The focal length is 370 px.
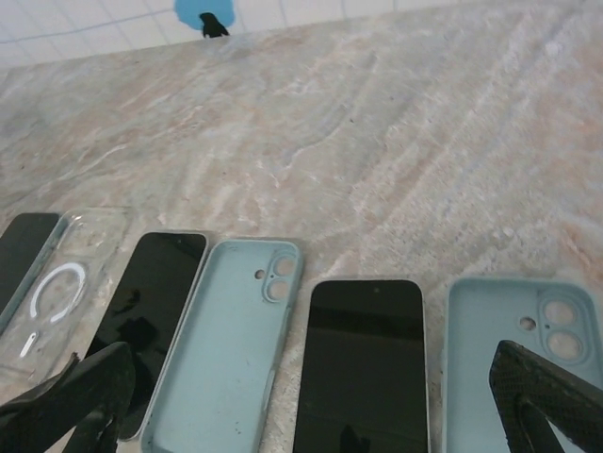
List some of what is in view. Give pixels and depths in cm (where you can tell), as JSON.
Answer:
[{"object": "bare phone", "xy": [363, 363], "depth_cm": 20.7}, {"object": "clear case", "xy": [58, 282]}, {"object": "rimmed phone", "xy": [154, 299], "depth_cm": 27.1}, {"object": "pale blue case", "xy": [230, 344], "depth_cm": 24.2}]

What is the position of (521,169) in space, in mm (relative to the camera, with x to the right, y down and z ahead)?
(151, -40, 255)

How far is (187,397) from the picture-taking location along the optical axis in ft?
0.76

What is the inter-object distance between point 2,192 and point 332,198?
16.10 inches

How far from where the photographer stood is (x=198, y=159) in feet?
1.19

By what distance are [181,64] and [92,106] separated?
131mm

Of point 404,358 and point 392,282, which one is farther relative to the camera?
point 392,282

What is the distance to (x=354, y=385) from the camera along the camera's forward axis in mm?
202

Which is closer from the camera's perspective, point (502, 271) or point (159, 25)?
point (502, 271)

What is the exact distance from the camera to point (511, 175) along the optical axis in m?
0.26

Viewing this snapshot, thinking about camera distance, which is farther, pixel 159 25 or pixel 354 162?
pixel 159 25

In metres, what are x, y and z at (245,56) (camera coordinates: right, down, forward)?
(-0.072, -0.206, 0.444)

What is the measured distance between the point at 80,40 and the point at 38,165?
0.26 metres

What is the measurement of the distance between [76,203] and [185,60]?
0.763 ft

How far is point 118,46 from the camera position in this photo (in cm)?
56.6

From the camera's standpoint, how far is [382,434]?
0.610ft

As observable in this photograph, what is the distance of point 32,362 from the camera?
0.28m

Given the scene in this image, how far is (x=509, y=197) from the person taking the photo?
9.69 inches
